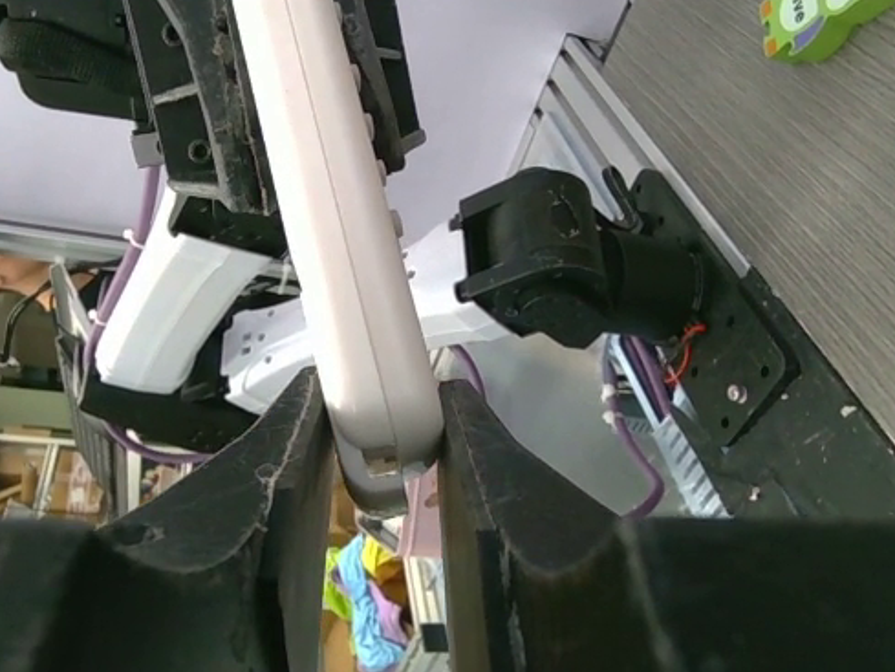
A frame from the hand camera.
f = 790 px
Operator: Along the tool's pointing axis, how far past the tip is the white remote at <310, 130>? [centimetres]
Robot: approximately 1.5 cm
Operator: Relative to the hand, does the white remote at <310, 130> fall on the left or right?
Robot: left
